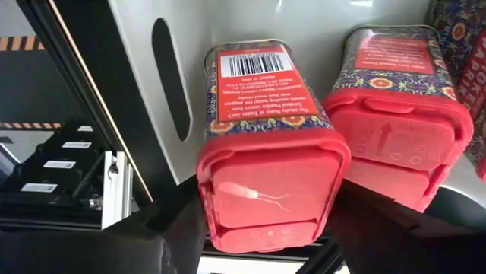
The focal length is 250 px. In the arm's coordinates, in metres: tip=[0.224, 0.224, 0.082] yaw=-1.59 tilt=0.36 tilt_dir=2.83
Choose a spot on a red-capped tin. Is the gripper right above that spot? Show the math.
Red-capped tin: pixel (272, 164)
Where the gripper would land: (273, 180)
Offset right in the picture ≈ -0.002 m
Offset up in the picture ≈ 0.032 m
Picture right, in the arm's axes = (cos(yaw), sin(yaw)) = (cos(-1.59), sin(-1.59)) = (-0.019, -1.000)
Picture up, in the arm's axes = (-sin(yaw), cos(yaw)) = (1.000, -0.019)
Move = offset right × picture right + offset up × picture up = -0.002 × (-0.019, -1.000) + 0.032 × (1.000, -0.019) = (0.032, 0.001) m
Goal = tip + move = (0.224, 0.224) + (0.032, 0.001) = (0.256, 0.225) m
Distance to move = √(0.032² + 0.001²) = 0.032 m
Lined up (within 0.02 m)? 0.032 ≥ 0.02, so no
